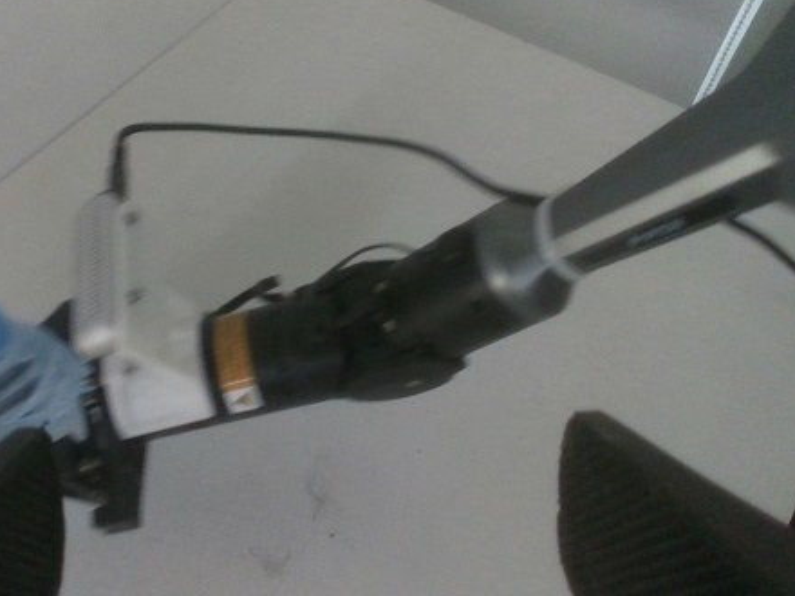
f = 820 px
Centering the tool tip on the bottle at (0, 380) calls for a sideways translation of 15.1 cm left.
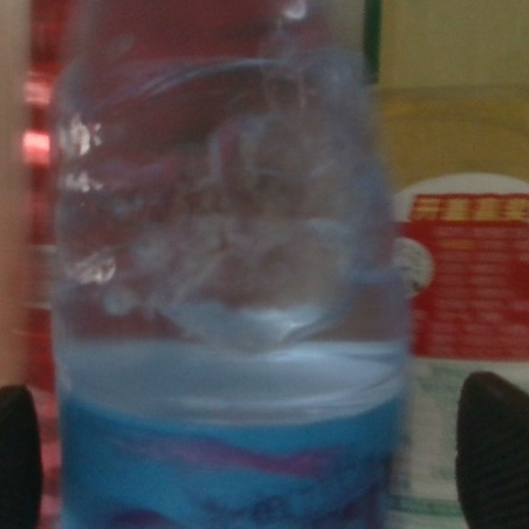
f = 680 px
Centering the tool tip on the red drink can at (38, 132) calls for a sideways translation of 6.4 cm left.
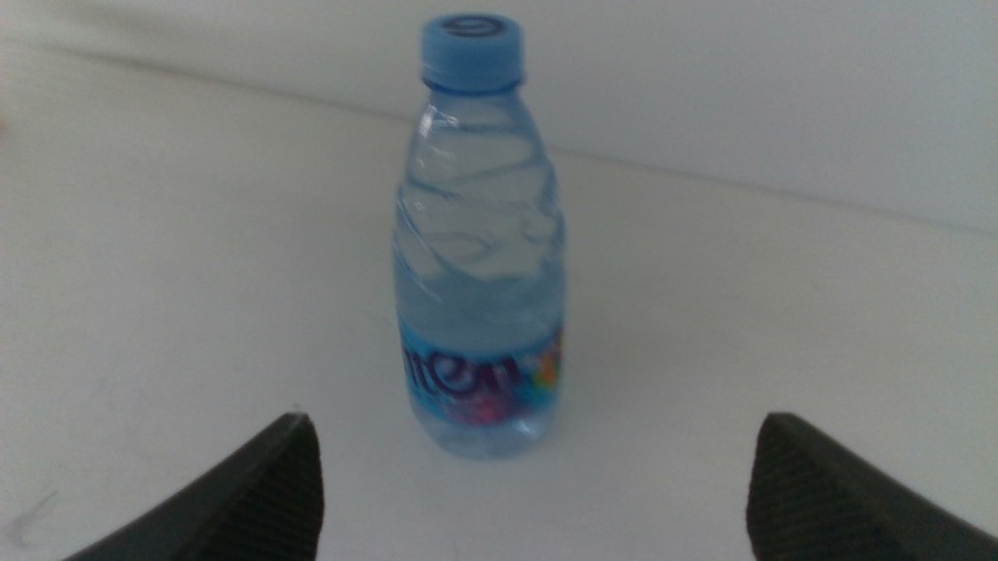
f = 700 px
Centering the tool tip on the bottle at (479, 248) calls for a sideways translation of 1.3 cm left.
